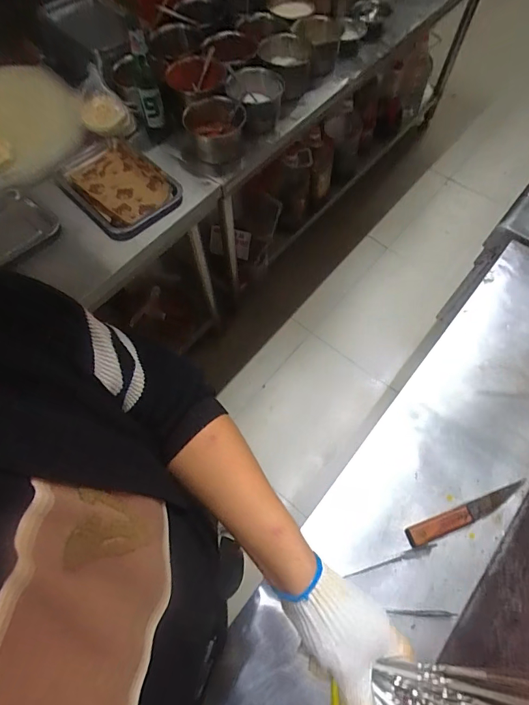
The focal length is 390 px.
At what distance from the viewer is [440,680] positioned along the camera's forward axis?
0.353 m

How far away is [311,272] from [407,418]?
3.255 feet

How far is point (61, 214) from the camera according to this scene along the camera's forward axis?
997 mm

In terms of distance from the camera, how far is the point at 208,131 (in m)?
1.052

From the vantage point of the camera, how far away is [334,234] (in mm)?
1579

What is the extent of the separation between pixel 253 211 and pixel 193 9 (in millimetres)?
609

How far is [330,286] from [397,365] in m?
0.514

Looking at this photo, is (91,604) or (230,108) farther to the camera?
(230,108)

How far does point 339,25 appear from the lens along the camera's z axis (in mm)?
1503

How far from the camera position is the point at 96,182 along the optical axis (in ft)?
3.414

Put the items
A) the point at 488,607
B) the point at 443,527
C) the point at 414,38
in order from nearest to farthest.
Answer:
the point at 488,607 → the point at 443,527 → the point at 414,38

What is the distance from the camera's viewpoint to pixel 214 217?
5.186 ft

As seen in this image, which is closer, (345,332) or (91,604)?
(91,604)

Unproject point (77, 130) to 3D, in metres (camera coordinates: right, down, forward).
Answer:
(-0.527, -0.625, 1.100)

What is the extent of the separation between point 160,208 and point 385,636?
3.075 feet

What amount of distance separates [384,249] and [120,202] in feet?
4.213

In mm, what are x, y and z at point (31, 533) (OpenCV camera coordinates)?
(-125, 97, 209)

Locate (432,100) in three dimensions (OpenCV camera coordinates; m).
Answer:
(0.747, -1.118, 1.733)

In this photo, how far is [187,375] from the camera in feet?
4.771

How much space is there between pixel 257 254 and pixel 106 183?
675mm

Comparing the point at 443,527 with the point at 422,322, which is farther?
the point at 422,322

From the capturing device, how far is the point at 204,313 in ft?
5.095

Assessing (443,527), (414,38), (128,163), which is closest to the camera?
(443,527)
